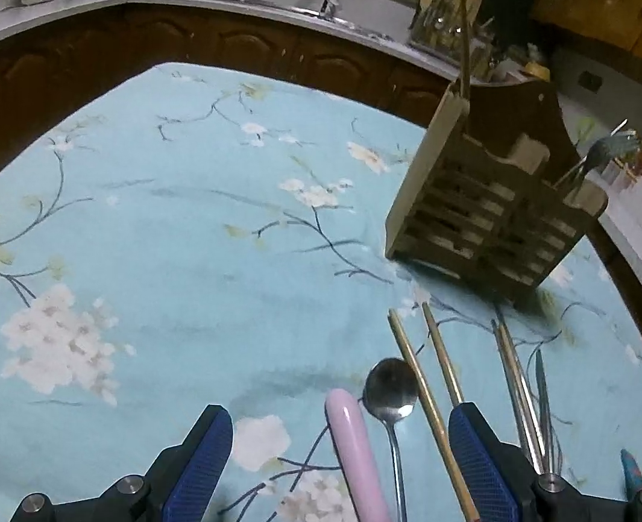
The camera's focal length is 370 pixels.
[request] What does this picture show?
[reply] A gripper's two dark jaws with blue pads reach over a light blue floral tablecloth holding a spoon, chopsticks, a pink-handled utensil and a slatted wooden holder, with kitchen cabinets behind.
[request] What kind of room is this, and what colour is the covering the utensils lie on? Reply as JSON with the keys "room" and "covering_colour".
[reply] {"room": "kitchen", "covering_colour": "light blue"}
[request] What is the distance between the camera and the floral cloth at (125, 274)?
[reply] About 20.5 cm
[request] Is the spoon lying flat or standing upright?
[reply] The spoon is lying flat.
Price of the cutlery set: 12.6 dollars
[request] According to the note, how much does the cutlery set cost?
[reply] The cutlery set costs 12.6 dollars.
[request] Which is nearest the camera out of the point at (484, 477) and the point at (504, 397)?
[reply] The point at (484, 477)
